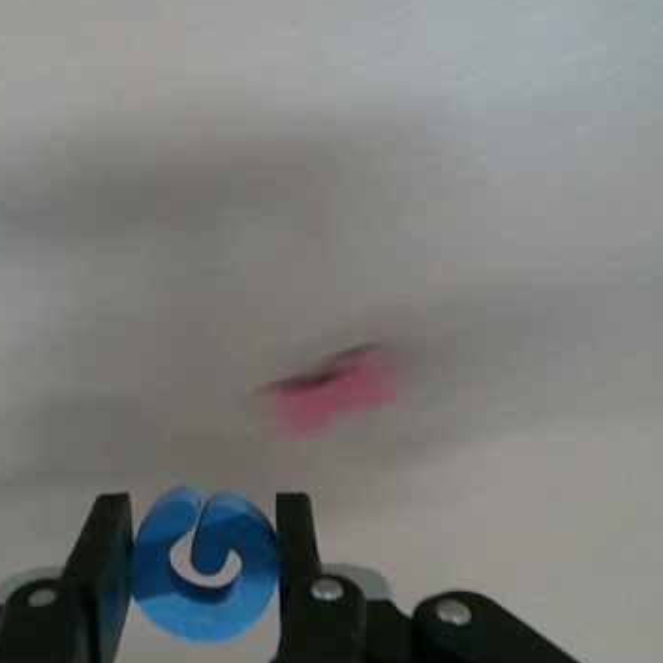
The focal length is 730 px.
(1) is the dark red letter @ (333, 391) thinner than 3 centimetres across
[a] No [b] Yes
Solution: b
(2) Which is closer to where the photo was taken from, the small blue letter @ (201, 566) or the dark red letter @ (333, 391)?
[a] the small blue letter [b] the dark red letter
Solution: a
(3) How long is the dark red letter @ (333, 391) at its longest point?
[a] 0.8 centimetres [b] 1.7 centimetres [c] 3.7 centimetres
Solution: c
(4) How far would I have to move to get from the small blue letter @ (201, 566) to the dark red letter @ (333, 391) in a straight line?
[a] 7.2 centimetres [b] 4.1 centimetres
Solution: a
